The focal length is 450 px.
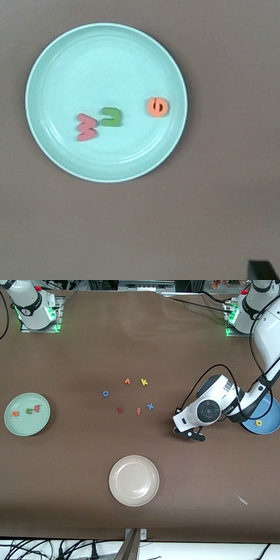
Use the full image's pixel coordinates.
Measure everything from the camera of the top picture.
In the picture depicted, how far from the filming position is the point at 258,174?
22.95 inches

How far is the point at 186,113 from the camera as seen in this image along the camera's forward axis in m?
0.543

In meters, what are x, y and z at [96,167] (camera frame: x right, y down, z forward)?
(-0.056, 0.035, 0.582)

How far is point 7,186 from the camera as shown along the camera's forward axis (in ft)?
2.000

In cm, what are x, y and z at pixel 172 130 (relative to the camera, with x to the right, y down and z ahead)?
(4.0, -1.2, 55.8)

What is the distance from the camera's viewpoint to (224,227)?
60.5cm

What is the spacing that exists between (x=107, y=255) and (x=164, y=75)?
26.1 centimetres

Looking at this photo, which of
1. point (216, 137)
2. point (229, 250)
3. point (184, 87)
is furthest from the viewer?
point (229, 250)

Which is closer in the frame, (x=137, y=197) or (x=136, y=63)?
(x=136, y=63)

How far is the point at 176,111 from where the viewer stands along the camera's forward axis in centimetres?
55.3

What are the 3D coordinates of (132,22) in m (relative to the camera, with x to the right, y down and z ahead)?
(-0.009, -0.146, 0.543)

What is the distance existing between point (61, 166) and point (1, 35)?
0.599 feet

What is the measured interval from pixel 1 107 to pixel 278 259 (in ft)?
1.383

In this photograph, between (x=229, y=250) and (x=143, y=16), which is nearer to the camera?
(x=143, y=16)

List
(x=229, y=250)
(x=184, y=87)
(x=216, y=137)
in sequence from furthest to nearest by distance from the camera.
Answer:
1. (x=229, y=250)
2. (x=216, y=137)
3. (x=184, y=87)

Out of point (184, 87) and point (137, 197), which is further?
point (137, 197)

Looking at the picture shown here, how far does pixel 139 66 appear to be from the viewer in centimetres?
54.9

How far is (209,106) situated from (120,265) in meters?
0.252

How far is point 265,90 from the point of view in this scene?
555 mm

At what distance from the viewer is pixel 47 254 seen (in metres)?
0.632

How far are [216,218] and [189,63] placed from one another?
20.9cm

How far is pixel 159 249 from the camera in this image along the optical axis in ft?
2.031

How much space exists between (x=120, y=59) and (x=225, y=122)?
155 mm
